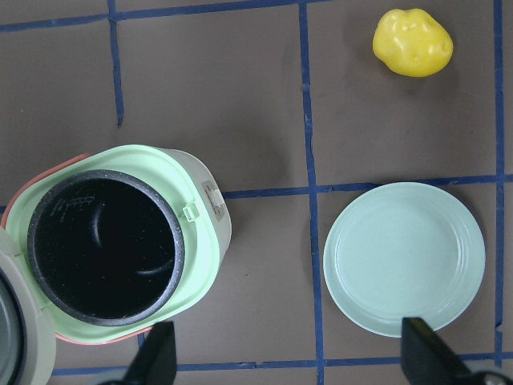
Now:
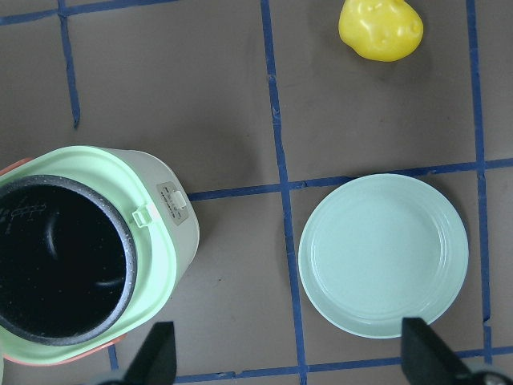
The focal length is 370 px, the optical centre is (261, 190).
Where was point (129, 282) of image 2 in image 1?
[177, 271]
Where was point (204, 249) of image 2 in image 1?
[233, 245]
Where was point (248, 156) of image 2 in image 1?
[279, 159]
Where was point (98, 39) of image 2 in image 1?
[145, 44]
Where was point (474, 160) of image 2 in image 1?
[494, 173]
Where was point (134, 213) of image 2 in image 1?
[184, 208]
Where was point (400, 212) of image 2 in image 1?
[421, 219]
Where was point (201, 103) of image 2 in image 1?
[238, 107]
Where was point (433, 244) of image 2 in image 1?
[451, 251]
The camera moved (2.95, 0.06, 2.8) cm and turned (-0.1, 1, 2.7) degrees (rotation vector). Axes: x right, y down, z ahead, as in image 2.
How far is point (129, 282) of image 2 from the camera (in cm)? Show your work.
Match in image 1: (177, 271)
Lens distortion: small
Without the rotation = (177, 271) rotated by (0.1, -1, -2.7) degrees = (174, 275)
Disparity in x = 174 - 129 = 45 px
Pixels from centre = 174 - 261 = -87 px
Depth = (focal length * move right - pixels from centre * move ahead) / disparity = (370 * 2.95 - (-87) * 2.8) / 45 = (1091.5 - (-243.6)) / 45 = 1335.1 / 45 = 29.7 cm
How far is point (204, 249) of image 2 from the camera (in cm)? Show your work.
Match in image 1: (233, 245)
Lens distortion: small
Without the rotation = (233, 245) rotated by (0.1, -1, -2.7) degrees = (229, 246)
Disparity in x = 229 - 204 = 25 px
Pixels from centre = 229 - 261 = -32 px
Depth = (focal length * move right - pixels from centre * move ahead) / disparity = (370 * 2.95 - (-32) * 2.8) / 25 = (1091.5 - (-89.6)) / 25 = 1181.1 / 25 = 47.2 cm
